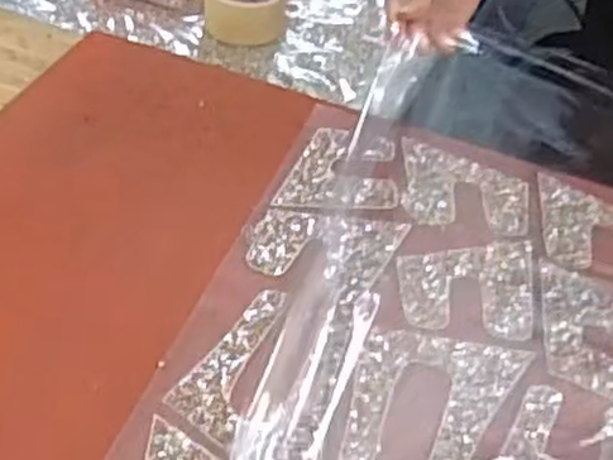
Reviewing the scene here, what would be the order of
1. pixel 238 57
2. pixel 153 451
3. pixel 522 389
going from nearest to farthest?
pixel 153 451, pixel 522 389, pixel 238 57

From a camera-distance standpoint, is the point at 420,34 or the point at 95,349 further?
the point at 420,34

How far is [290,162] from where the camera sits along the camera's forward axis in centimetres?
76.9

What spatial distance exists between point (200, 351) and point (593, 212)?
35.6 centimetres

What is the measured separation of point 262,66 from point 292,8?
0.114 m

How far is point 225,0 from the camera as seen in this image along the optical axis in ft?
3.338

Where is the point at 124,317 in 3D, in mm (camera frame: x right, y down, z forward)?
(-128, 62, 630)

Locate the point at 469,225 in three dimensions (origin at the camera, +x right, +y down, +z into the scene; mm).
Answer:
(130, -4, 743)

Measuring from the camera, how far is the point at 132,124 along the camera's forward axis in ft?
2.554

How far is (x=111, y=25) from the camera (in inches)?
39.73

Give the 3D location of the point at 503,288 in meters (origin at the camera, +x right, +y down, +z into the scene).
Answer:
(0.147, 0.044, 0.699)

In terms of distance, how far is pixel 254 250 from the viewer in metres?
0.695

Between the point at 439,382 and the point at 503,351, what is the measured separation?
0.057 meters

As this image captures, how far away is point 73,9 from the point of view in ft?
3.387

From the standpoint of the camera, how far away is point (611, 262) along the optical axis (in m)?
0.734

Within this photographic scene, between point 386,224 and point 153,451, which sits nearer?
point 153,451

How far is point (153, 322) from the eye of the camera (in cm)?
63.2

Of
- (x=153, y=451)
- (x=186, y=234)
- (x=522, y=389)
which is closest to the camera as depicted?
(x=153, y=451)

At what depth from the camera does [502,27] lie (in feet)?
5.471

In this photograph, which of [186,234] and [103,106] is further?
[103,106]

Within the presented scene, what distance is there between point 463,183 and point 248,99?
21.0 centimetres

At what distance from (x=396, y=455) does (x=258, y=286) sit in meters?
0.162

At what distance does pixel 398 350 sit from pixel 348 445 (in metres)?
0.086
